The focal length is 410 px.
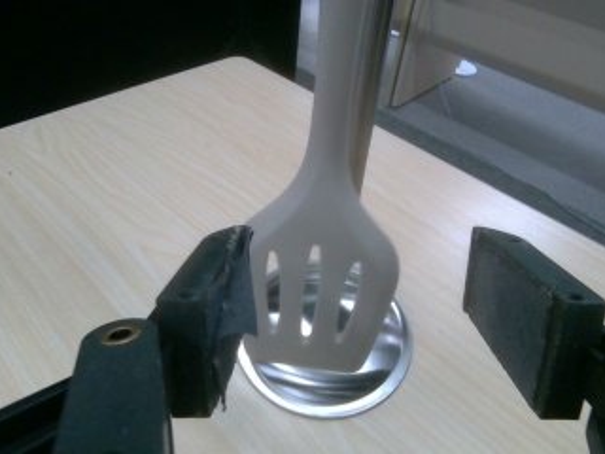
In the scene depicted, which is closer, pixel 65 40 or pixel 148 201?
pixel 148 201

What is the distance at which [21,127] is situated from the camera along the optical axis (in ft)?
1.671

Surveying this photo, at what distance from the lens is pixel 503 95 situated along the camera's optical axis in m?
2.115

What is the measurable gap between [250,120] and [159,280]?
10.64 inches

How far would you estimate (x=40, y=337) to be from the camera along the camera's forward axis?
1.068 ft

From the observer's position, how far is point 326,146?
0.144 meters

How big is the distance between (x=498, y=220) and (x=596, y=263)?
10.5cm

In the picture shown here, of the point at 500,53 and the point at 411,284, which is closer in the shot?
the point at 411,284

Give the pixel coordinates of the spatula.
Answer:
[326,275]

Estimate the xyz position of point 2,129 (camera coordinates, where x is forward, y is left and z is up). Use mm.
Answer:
(503, 357, 116)

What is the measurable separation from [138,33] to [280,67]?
70.4 cm

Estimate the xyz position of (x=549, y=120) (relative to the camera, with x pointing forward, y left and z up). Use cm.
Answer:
(197.5, -122.6, 53.1)

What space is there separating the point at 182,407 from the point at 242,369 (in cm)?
25.5

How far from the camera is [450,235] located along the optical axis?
0.427 meters

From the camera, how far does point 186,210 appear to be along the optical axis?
16.80 inches

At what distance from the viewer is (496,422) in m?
0.297

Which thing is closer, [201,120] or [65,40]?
[201,120]

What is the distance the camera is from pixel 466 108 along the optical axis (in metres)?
2.004
